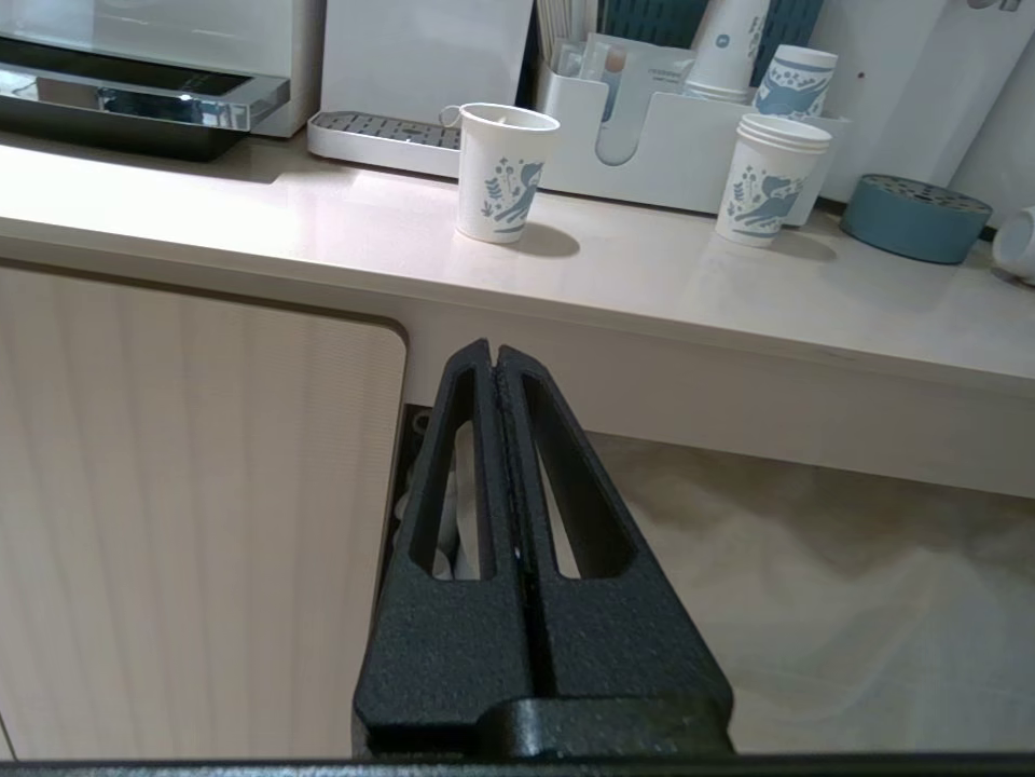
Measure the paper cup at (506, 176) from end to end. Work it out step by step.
True span ~ 10.4 cm
Endpoints: (505, 242), (509, 106)
Span in the image = sqrt((509 - 505)**2 + (242 - 106)**2) = 136 px
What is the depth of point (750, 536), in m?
0.746
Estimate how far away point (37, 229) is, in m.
0.462
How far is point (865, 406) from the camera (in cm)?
50.5
